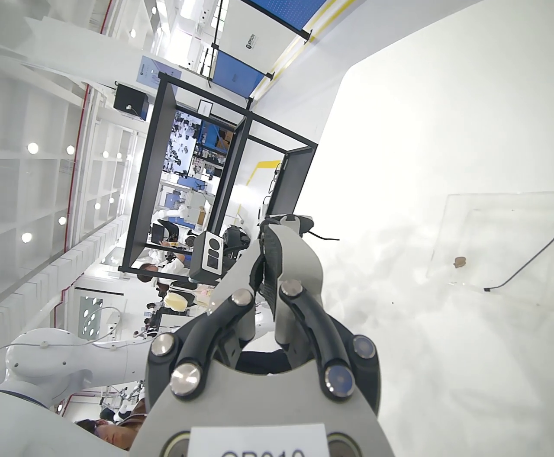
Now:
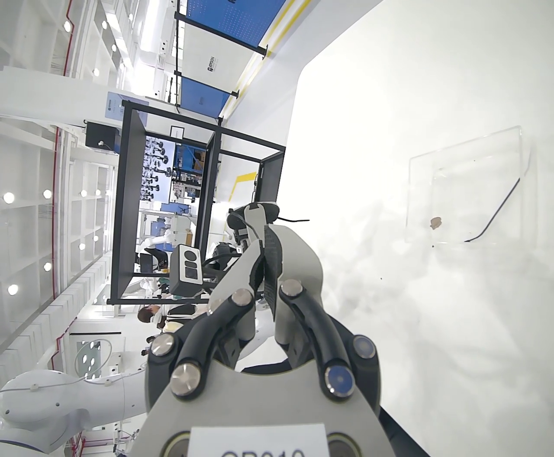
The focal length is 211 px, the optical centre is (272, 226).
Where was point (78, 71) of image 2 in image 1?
[115, 30]
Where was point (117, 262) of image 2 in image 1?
[133, 232]
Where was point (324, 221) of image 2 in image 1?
[344, 232]
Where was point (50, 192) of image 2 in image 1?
[73, 148]
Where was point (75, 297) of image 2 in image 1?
[85, 253]
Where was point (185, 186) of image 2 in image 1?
[205, 163]
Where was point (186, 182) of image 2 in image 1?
[207, 159]
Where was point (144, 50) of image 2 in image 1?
[184, 17]
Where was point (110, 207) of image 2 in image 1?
[129, 173]
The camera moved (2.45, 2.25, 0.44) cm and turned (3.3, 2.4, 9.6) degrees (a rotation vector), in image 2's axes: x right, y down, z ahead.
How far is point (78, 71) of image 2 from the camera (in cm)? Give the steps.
In image 1: (115, 30)
Lens distortion: too large to triangulate
Depth ≈ 331.7 cm
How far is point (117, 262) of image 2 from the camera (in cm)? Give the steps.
In image 1: (133, 232)
Lens distortion: small
Corrected for the turn = (133, 232) rotated by (-3.3, -2.4, -9.6) degrees = (123, 269)
Shift in y = 269 − 262 = 7 px, too small to triangulate
Depth ≈ 77.8 cm
